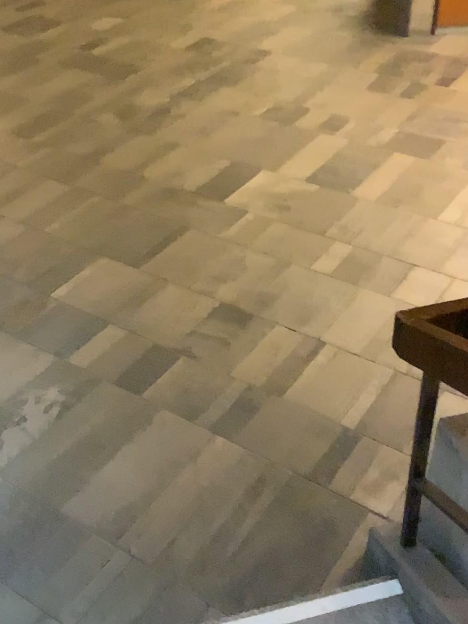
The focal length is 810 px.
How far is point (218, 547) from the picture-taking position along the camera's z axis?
2751 mm

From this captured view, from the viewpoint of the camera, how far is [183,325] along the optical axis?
145 inches

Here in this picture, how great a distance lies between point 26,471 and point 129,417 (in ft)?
1.48

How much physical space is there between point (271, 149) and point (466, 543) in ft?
10.1

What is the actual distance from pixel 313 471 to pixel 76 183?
2479 millimetres

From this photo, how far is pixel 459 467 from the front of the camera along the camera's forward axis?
239 centimetres

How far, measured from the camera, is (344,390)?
10.9ft

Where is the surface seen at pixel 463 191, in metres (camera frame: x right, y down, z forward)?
(1.29, -0.68, 4.56)

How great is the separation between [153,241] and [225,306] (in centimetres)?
68

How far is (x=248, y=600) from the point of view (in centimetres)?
257

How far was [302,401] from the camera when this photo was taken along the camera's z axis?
10.8 ft

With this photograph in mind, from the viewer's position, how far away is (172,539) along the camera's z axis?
9.12 feet

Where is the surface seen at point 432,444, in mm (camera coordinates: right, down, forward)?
(591, 393, 2440)

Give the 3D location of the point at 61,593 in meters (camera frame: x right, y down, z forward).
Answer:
(-0.55, 0.90, 2.61)

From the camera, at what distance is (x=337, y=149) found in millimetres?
4934

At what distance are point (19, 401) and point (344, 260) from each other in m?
1.72

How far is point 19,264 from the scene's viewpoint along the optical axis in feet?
13.4
